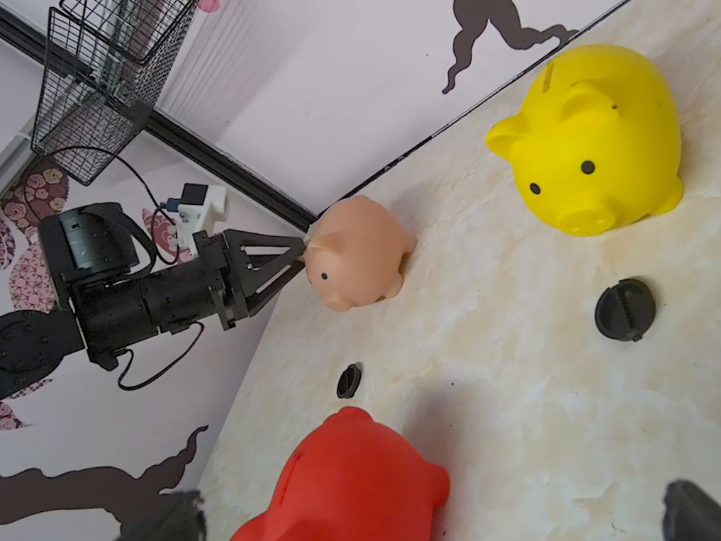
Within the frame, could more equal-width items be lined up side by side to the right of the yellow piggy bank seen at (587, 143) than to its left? No
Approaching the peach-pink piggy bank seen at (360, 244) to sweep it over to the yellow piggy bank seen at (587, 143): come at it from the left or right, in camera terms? Left
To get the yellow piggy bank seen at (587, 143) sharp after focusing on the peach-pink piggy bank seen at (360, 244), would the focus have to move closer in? Yes
